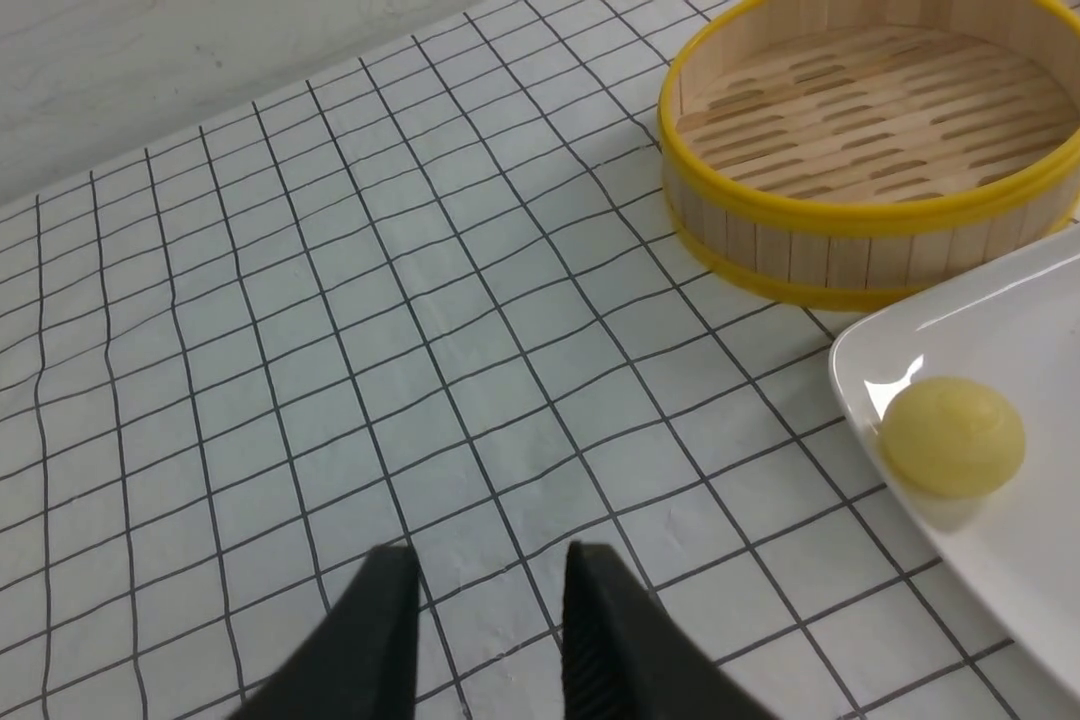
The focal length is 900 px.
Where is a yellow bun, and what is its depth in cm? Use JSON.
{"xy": [951, 436], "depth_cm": 37.9}
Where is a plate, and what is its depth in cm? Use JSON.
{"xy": [1029, 561], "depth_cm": 37.6}
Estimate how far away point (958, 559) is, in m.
0.38
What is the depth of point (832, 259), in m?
0.46
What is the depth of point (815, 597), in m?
0.39
